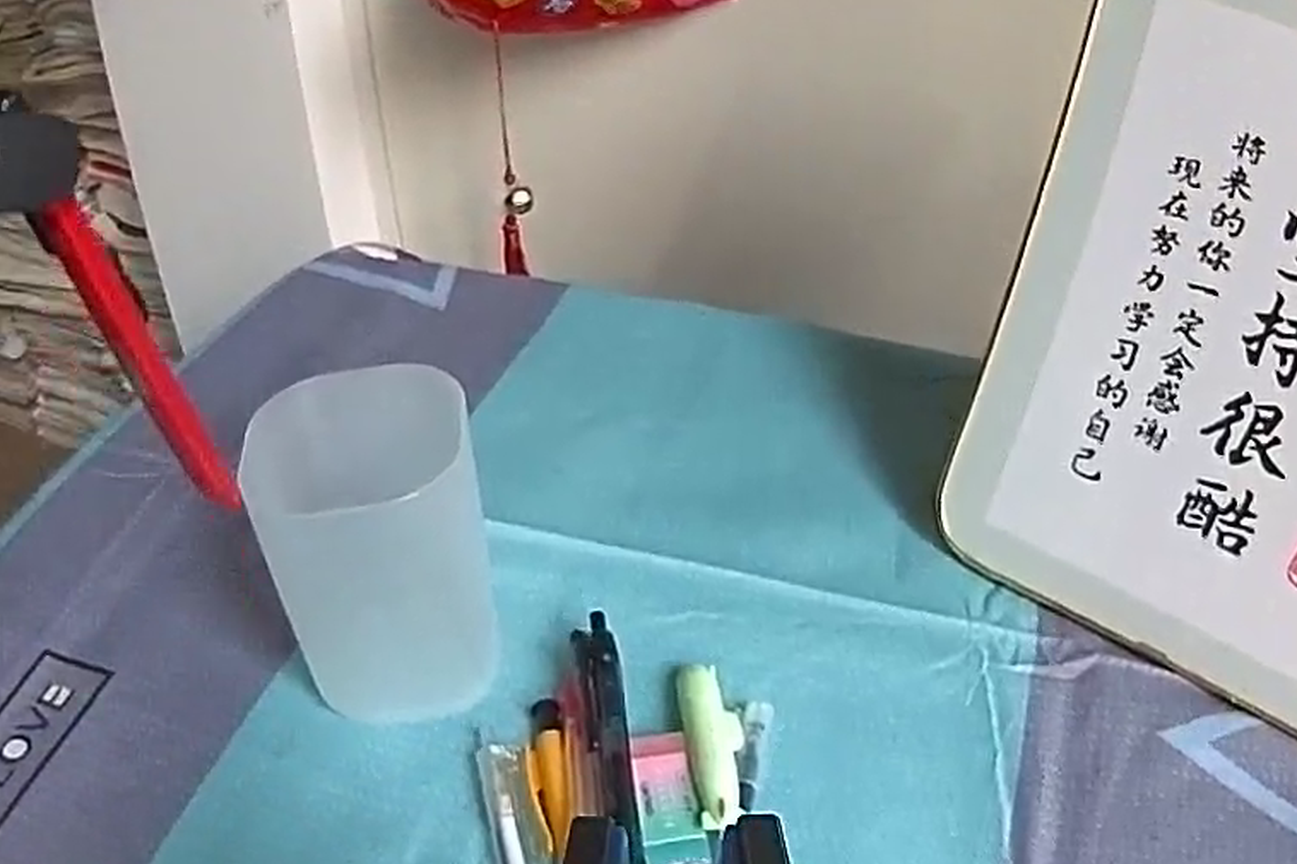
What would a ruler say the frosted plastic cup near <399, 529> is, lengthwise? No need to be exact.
114 millimetres
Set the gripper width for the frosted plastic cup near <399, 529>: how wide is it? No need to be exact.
66 millimetres
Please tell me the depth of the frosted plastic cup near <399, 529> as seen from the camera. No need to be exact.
284 millimetres
